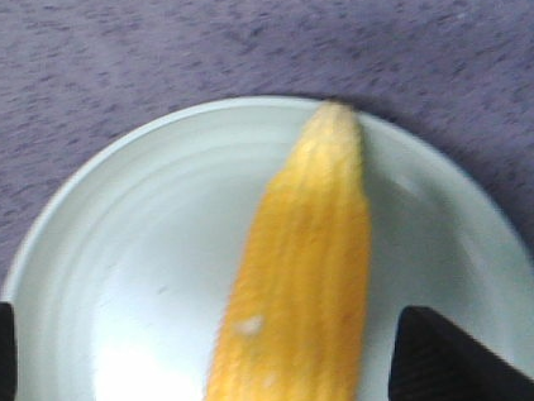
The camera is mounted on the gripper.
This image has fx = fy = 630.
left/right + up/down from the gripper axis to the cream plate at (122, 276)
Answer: Left: 33 millimeters; down: 47 millimeters
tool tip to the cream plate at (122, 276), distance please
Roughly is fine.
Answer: Approx. 130 millimeters
